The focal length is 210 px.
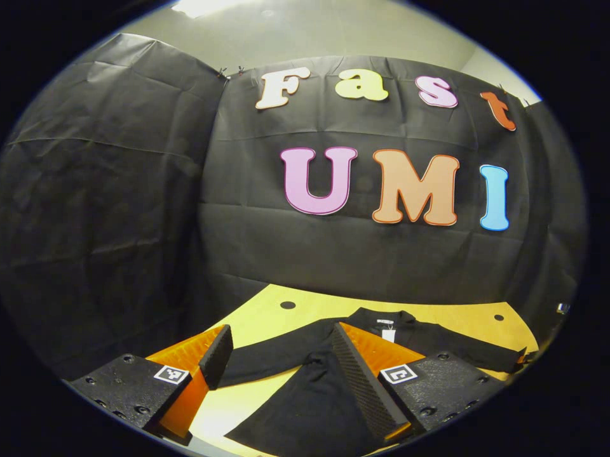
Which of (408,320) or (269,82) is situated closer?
(408,320)

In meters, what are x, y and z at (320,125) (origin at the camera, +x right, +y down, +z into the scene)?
(0.073, -0.473, 0.721)

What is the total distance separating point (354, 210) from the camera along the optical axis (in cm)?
70.4

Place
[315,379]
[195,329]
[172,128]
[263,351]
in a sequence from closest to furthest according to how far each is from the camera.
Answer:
[315,379] < [263,351] < [172,128] < [195,329]

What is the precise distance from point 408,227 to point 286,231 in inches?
18.16

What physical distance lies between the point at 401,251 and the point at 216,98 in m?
1.274

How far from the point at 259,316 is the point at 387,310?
434mm

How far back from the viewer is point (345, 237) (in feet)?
2.364

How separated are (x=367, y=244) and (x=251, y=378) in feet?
1.946

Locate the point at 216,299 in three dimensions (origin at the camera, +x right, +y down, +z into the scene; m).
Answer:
(-0.440, 0.416, 0.894)

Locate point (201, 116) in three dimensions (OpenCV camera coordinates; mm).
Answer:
(-504, -650, 766)

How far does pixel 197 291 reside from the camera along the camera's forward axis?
82.2cm

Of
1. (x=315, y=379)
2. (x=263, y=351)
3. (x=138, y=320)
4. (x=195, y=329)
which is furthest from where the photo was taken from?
(x=195, y=329)

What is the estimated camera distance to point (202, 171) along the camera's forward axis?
846 millimetres

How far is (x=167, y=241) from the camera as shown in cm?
65.0

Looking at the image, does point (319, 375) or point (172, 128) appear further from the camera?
point (172, 128)

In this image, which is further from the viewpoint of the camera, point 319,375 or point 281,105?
point 281,105

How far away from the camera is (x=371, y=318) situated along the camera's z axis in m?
0.499

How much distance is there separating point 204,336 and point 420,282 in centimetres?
75.5

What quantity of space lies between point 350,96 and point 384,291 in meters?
0.901

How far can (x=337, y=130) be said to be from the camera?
0.699 metres

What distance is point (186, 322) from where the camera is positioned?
0.708 metres

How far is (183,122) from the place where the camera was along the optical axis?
667mm
